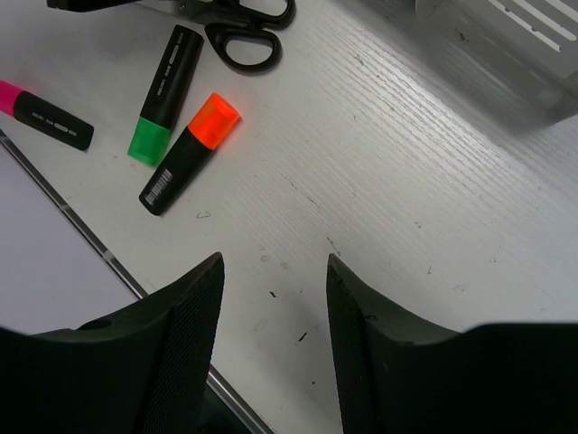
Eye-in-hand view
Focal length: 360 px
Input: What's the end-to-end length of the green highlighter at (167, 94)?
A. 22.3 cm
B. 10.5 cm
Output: B
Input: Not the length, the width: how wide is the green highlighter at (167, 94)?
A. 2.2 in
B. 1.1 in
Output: B
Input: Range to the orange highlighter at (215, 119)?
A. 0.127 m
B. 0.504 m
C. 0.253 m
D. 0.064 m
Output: C
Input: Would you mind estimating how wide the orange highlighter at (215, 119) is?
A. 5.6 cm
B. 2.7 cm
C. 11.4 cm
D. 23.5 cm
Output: B
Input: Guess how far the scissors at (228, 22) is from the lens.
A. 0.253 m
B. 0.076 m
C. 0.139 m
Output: A
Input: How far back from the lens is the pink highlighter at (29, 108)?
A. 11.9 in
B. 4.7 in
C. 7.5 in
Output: A
